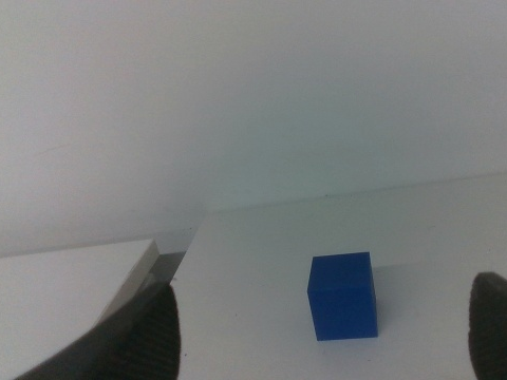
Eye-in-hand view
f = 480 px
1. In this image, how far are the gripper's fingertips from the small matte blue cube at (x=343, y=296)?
26 centimetres
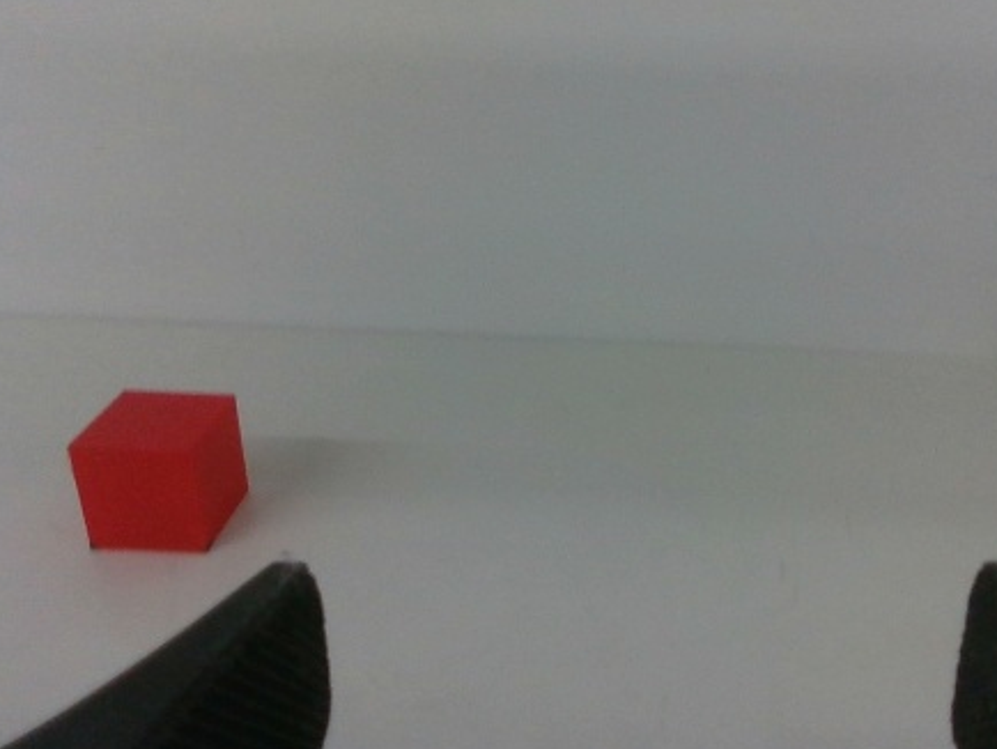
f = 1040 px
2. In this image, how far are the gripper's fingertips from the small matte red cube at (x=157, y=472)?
35 centimetres
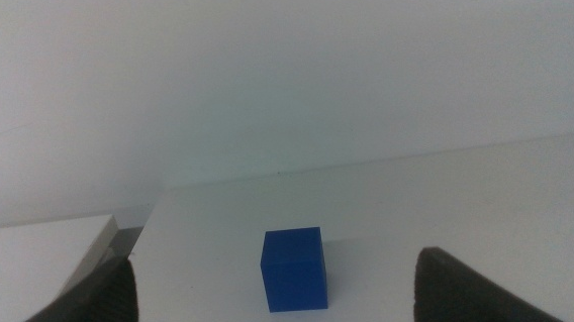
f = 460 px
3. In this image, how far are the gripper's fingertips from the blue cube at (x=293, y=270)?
26 centimetres
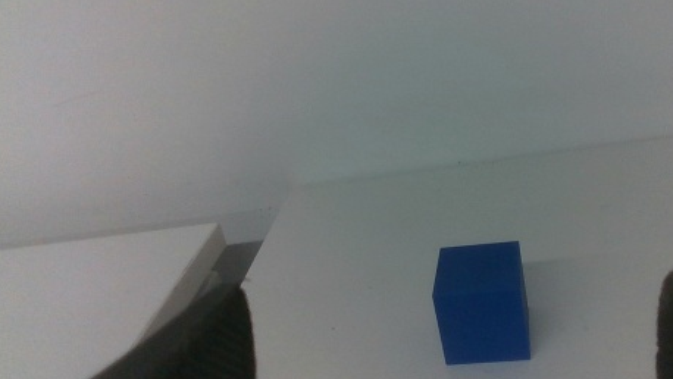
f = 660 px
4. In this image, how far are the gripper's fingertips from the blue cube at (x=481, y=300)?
26 centimetres
